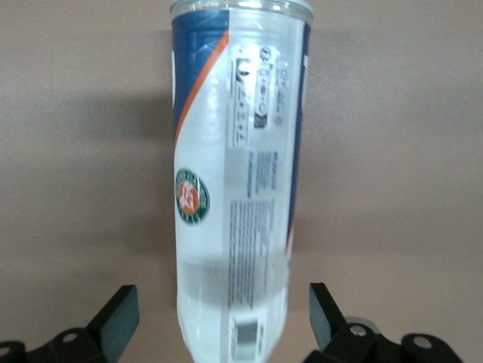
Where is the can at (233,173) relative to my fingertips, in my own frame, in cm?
right: 0.6 cm, up: 6.7 cm, back: 2.2 cm

